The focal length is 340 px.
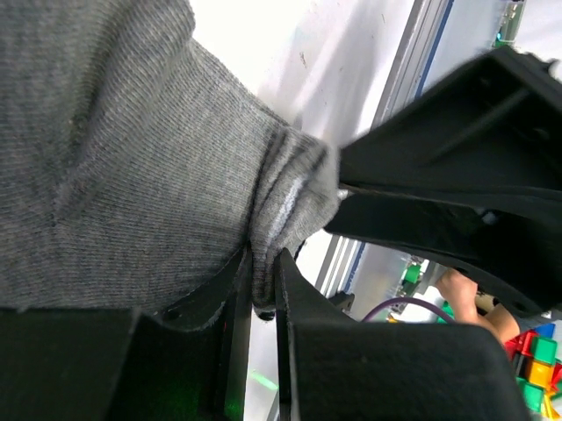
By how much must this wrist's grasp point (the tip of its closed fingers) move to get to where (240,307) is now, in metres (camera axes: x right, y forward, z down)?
(-0.006, -0.050, 0.010)

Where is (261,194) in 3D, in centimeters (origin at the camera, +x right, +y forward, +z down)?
(-0.7, 13.5, -0.7)

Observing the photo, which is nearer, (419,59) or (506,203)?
(506,203)

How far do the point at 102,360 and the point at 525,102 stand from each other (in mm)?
158

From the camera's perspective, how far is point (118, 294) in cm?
9.5

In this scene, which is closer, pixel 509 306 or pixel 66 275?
pixel 66 275

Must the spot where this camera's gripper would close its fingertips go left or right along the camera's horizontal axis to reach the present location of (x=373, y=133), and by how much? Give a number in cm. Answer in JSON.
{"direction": "right", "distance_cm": 4.5}

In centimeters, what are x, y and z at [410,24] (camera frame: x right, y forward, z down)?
(9.3, 24.2, -13.4)

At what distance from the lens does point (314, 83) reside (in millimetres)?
161

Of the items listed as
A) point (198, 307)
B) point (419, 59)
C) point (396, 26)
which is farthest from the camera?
point (419, 59)

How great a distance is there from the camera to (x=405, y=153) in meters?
0.137

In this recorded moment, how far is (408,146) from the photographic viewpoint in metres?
0.138

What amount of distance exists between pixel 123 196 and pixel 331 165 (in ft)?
0.260

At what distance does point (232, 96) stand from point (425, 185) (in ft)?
0.255

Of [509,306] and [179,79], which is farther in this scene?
[509,306]

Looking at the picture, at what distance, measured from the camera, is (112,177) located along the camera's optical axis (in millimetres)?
81

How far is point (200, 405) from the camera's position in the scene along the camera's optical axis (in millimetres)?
65

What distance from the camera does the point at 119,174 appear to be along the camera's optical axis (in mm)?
82

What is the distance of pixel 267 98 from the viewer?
0.440 ft

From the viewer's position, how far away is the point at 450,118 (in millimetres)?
142

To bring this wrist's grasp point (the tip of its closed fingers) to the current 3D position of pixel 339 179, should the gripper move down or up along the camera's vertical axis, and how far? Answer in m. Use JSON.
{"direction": "up", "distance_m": 0.031}

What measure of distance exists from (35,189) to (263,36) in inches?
3.50

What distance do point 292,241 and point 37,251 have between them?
0.089 meters

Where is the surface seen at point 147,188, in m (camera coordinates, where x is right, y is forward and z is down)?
(-0.035, 0.091, -0.007)

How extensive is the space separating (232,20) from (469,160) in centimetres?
10.0

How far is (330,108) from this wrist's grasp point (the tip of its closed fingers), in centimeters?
8.8

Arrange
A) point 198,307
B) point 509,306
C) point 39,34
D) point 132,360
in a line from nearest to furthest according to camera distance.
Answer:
point 132,360 → point 39,34 → point 198,307 → point 509,306
